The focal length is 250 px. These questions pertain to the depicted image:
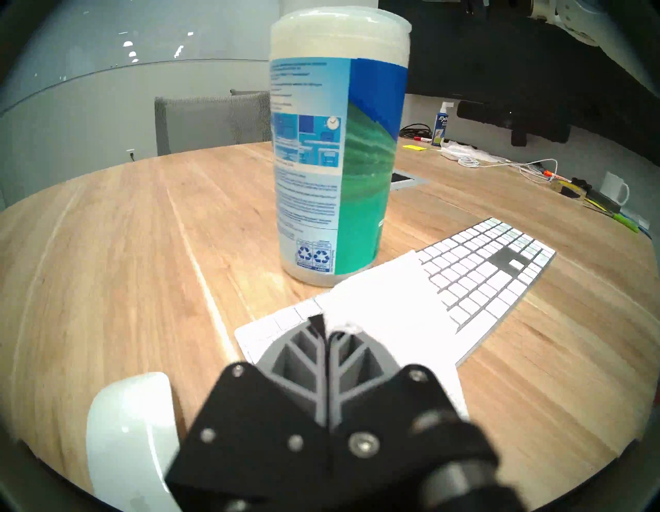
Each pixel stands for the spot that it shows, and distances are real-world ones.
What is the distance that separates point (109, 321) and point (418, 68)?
1.454 m

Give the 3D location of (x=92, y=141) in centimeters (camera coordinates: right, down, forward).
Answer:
(-199.1, -94.6, 170.1)

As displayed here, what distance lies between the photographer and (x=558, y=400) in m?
0.146

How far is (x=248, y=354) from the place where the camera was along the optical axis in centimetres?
16.7

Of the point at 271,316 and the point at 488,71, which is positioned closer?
the point at 271,316

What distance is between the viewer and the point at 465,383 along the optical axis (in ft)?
0.540

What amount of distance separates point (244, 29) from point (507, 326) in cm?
289.6

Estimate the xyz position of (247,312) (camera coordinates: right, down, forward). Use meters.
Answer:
(-0.069, 0.050, 0.211)

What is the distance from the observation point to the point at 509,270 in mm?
273

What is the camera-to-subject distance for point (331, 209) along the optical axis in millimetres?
195

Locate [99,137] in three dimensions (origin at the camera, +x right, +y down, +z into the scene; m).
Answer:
(-1.933, -0.986, 1.723)

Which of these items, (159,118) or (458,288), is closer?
(458,288)

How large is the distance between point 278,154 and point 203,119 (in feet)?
3.157

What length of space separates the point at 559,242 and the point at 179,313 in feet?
1.751

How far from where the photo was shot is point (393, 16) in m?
0.138

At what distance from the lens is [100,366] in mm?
153

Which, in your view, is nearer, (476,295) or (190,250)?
(476,295)

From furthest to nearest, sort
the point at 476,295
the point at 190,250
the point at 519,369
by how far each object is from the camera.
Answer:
the point at 190,250 → the point at 476,295 → the point at 519,369

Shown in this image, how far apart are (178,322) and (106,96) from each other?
2579 millimetres

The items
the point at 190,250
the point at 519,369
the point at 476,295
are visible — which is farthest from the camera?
the point at 190,250

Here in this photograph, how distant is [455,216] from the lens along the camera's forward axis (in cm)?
40.9

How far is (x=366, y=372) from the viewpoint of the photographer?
0.093 m

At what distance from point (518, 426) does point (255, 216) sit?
0.368 m
